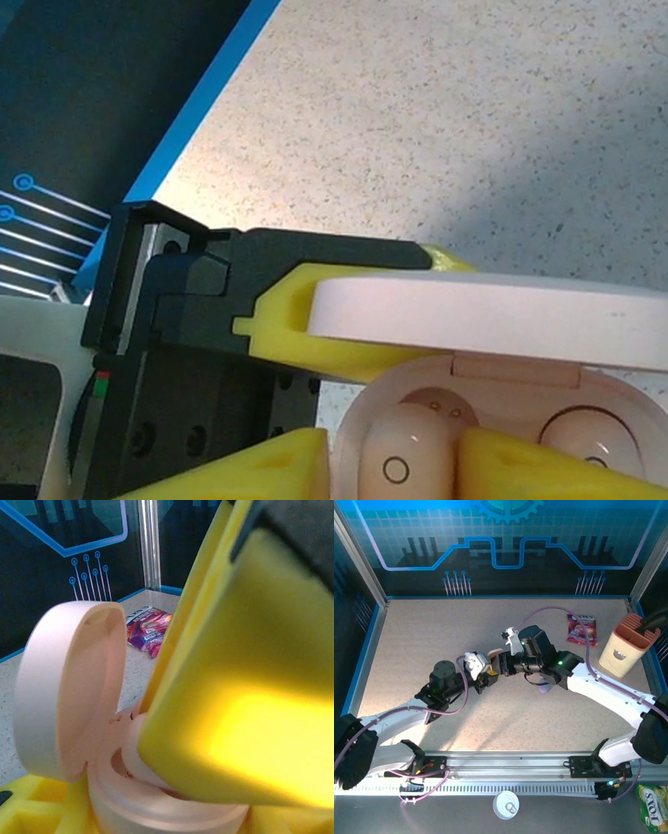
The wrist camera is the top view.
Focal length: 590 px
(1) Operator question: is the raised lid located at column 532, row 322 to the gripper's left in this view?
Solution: No.
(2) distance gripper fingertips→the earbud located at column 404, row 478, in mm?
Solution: 7
